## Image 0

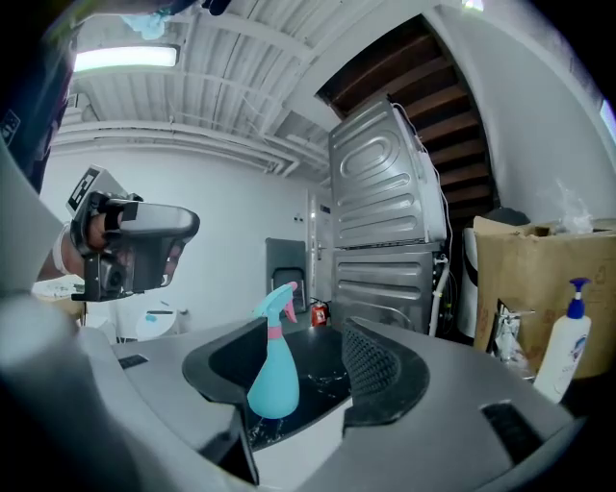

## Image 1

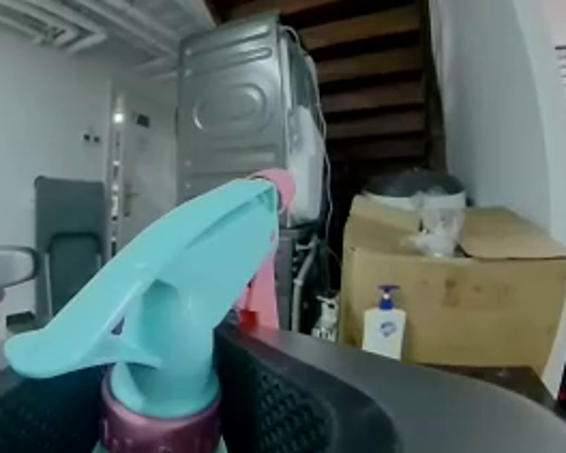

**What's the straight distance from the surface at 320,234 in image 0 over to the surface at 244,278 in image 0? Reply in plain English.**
Measured point to point, the surface at 320,234 in image 0 and the surface at 244,278 in image 0 are 1.42 m apart.

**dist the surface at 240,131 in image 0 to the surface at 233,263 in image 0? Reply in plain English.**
The Euclidean distance from the surface at 240,131 in image 0 to the surface at 233,263 in image 0 measures 1.80 m.

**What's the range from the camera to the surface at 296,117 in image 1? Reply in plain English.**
The photo places the surface at 296,117 in image 1 at a depth of 1.24 m.

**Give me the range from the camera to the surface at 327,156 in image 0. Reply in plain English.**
Measured from the camera, the surface at 327,156 in image 0 is 1.89 m away.

